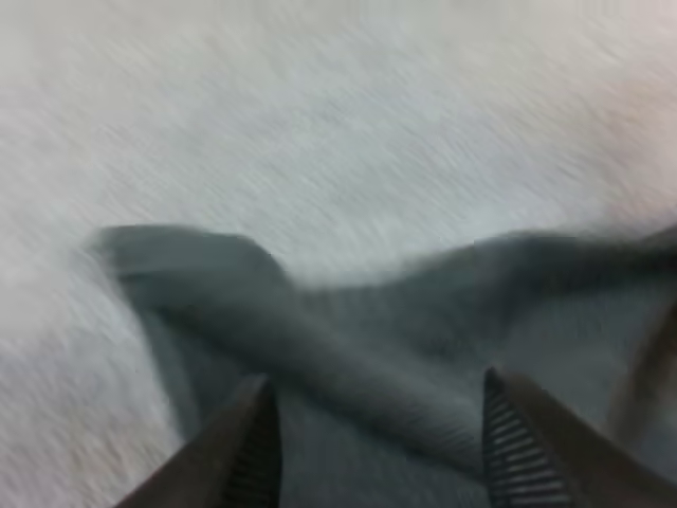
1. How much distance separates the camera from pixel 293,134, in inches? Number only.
9.8
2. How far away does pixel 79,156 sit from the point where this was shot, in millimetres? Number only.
210
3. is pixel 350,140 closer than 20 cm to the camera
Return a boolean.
false
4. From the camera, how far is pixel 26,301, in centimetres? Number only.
18.3
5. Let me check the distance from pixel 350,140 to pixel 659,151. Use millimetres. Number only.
184
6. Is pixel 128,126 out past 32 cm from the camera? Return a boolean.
false
